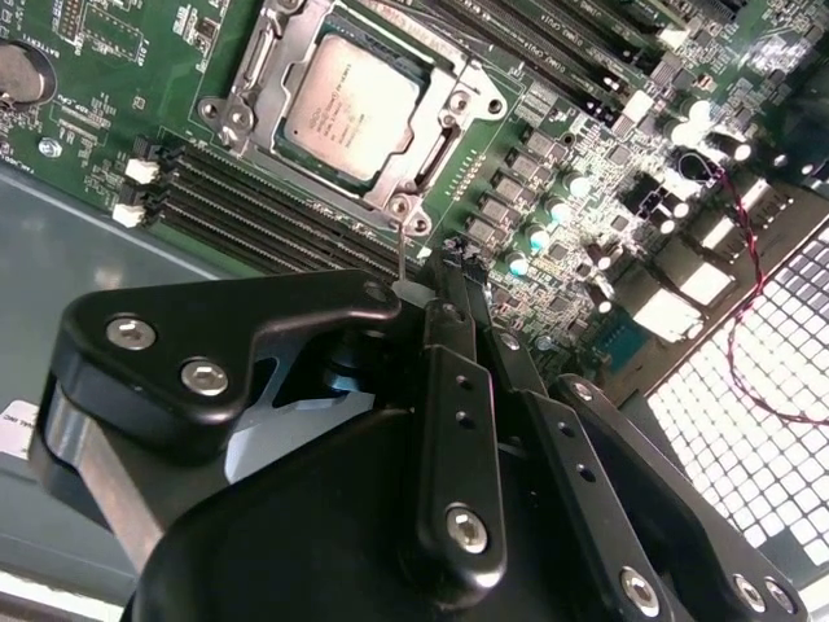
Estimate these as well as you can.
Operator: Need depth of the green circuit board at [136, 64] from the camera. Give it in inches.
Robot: 7.5 inches
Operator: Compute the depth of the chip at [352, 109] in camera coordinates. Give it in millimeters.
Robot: 189 millimeters
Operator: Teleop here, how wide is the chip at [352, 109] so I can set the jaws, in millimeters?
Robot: 44 millimeters
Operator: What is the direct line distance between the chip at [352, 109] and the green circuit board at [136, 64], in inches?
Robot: 3.3 inches
